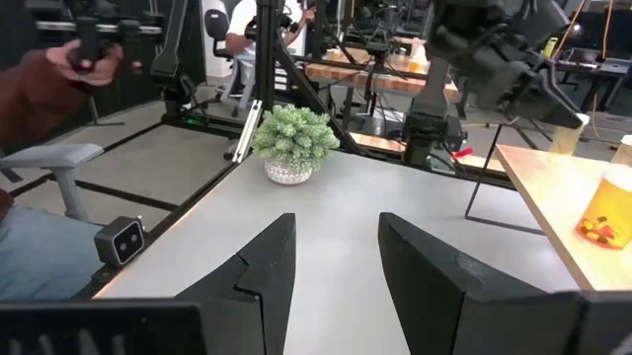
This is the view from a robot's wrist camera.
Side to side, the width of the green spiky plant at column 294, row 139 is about 13 cm.
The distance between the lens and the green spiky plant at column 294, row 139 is 56 cm.
